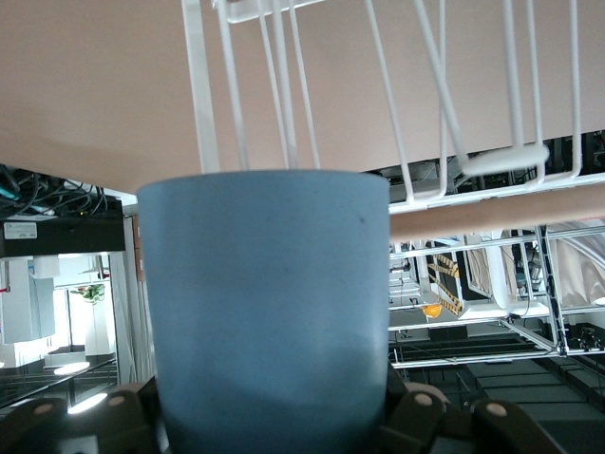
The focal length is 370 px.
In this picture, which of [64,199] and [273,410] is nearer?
[273,410]

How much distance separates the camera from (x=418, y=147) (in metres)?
0.693

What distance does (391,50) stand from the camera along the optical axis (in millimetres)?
340

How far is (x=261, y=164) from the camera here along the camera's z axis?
67.5cm

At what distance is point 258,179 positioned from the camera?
75 millimetres

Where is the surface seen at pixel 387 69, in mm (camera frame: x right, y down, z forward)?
(87, -160, 373)

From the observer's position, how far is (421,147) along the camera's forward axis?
0.695 m

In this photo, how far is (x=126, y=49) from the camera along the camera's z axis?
0.291 metres

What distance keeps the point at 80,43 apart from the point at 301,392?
0.310m

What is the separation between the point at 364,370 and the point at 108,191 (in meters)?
0.822

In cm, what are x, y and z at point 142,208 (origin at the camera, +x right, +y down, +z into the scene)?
(-3.9, -0.5, 9.1)

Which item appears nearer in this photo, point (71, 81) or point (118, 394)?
point (118, 394)

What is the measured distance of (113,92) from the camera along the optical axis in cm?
35.4

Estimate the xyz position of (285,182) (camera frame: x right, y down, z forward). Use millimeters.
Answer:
(-3, -9, 76)

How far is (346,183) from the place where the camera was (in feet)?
0.267

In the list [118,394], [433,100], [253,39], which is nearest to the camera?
[118,394]

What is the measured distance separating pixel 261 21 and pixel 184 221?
22.8 centimetres

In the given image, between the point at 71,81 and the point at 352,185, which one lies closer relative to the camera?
the point at 352,185

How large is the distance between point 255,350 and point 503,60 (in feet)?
1.402

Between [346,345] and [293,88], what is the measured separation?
0.354 metres

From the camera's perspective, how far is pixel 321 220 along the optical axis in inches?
3.11

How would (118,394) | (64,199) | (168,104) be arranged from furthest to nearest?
(64,199) → (168,104) → (118,394)

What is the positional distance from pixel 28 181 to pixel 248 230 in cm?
63.4
